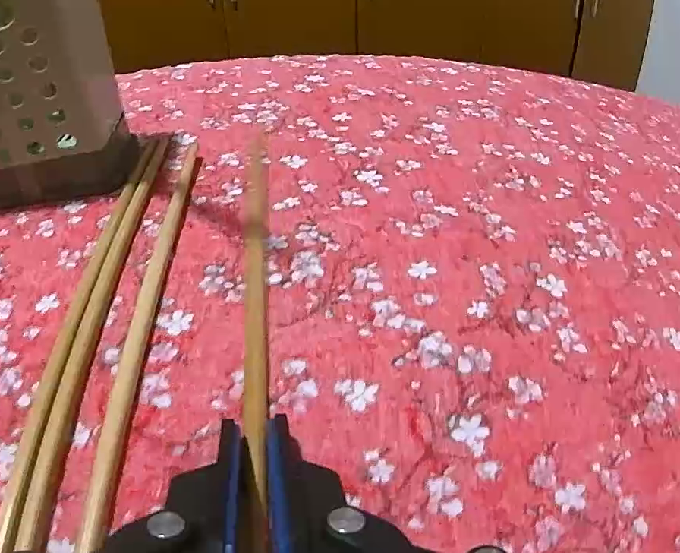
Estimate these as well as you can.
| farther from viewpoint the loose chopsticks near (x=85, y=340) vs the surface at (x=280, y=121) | The surface at (x=280, y=121) |
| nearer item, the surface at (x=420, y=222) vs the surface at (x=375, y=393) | The surface at (x=375, y=393) |
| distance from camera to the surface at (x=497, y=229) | 19.9cm |
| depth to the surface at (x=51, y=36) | 14.9cm |
